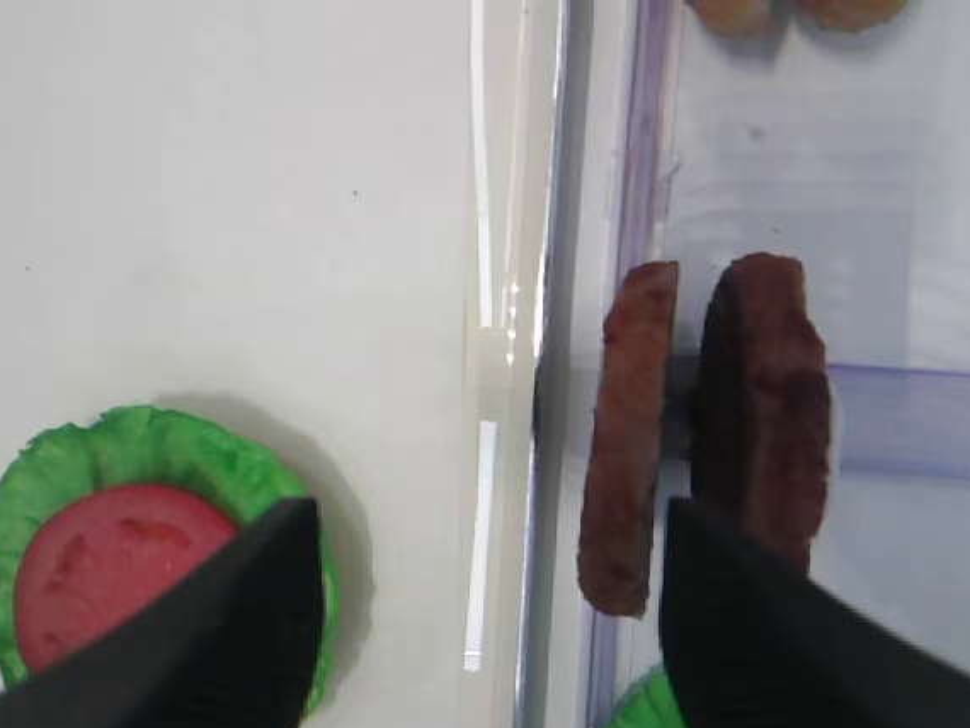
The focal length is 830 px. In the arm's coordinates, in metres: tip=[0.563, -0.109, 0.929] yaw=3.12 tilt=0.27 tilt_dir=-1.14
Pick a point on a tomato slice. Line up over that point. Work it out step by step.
Tomato slice: pixel (123, 543)
Where the gripper would land: (542, 398)
Offset right in the image ≈ -0.123 m
Offset up in the image ≈ -0.043 m
Image right, in the arm's axes = (cos(yaw), sin(yaw)) = (cos(3.12), sin(3.12)) = (-1.000, 0.022)
Image up, in the arm's axes = (-sin(yaw), cos(yaw)) = (-0.022, -1.000)
Move = offset right × image right + offset up × image up = -0.123 × (-1.000, 0.022) + (-0.043) × (-0.022, -1.000) = (0.124, 0.040) m
Goal = tip + move = (0.563, -0.109) + (0.124, 0.040) = (0.687, -0.069) m
Distance to move = √(0.124² + 0.040²) = 0.130 m
Lined up before the move (within 0.02 m)? 0.130 ≥ 0.02, so no
